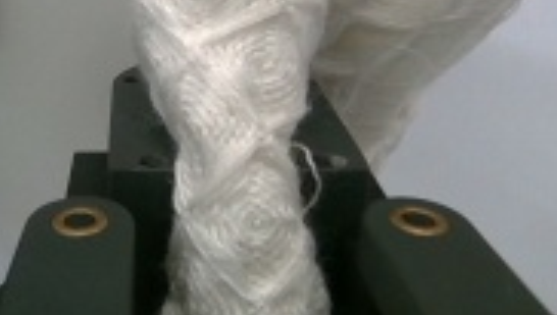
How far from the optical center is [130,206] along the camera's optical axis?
7.8 centimetres

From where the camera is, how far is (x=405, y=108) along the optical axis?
127mm

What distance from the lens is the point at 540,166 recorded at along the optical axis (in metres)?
0.216

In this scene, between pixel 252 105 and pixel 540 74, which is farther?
pixel 540 74

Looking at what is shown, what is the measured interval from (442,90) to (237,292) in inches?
7.31

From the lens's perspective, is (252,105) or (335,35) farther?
(335,35)

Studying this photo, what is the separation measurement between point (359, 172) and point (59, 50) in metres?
0.066

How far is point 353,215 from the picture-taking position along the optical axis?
83mm

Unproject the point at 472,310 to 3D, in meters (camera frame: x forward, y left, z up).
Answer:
(0.064, -0.016, -0.013)

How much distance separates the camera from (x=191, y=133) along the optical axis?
7.3 centimetres

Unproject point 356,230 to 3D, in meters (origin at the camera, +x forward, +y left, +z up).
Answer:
(0.081, -0.009, -0.008)

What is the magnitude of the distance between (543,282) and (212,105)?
14.5 cm

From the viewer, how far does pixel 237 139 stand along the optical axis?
0.234 ft

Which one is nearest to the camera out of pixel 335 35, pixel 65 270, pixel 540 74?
pixel 65 270

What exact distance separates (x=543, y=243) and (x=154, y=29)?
0.506ft

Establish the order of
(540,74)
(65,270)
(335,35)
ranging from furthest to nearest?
(540,74)
(335,35)
(65,270)

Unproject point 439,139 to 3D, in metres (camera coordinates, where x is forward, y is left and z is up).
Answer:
(0.228, -0.050, 0.007)

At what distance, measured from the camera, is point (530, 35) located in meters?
0.254

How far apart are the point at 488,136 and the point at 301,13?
0.162 metres

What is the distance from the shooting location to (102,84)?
12.7cm

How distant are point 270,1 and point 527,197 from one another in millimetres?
155

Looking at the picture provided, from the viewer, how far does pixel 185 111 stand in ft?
0.239
